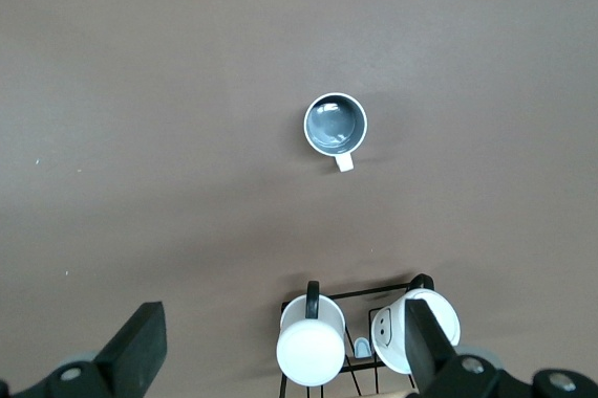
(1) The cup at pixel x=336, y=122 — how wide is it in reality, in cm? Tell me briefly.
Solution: A gripper closing on the cup at pixel x=336, y=122 needs an opening of about 8.9 centimeters.
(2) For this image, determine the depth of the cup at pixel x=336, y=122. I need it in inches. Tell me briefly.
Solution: The range from the camera to the cup at pixel x=336, y=122 is 23.1 inches.
